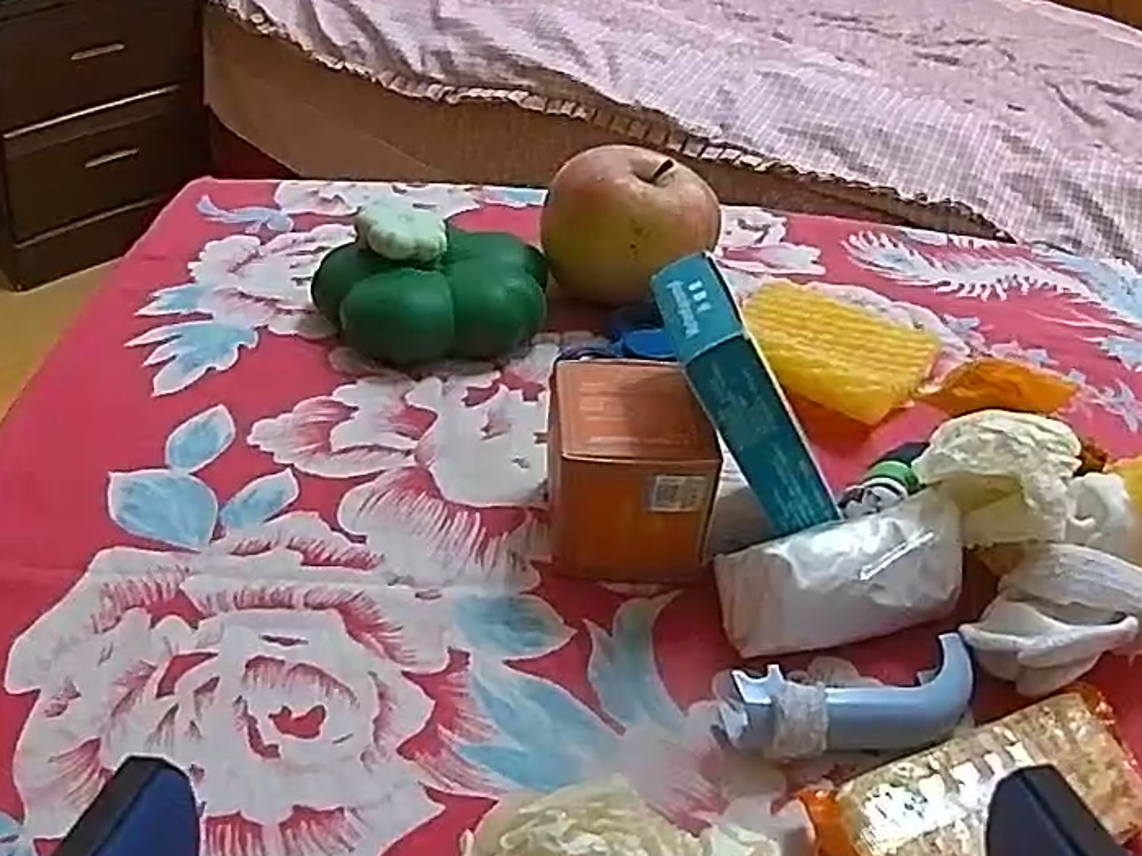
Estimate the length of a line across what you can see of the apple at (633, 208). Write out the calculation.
Actual size ≈ 7.2 cm
Edges: (552, 273), (687, 167)
Apparent size = √((687 − 552)² + (273 − 167)²) = 172 px
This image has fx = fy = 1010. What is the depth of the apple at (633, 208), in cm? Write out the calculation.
Distance from the camera = focal length × actual size ÷ apparent size = 1010 × 7.2 ÷ 172 = 42.3 cm
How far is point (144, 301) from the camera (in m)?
0.401
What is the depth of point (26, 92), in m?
1.327
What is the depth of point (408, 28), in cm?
124.2
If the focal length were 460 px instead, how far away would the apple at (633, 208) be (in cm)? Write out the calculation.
Distance from the camera = focal length × actual size ÷ apparent size = 460 × 7.2 ÷ 172 = 19.3 cm
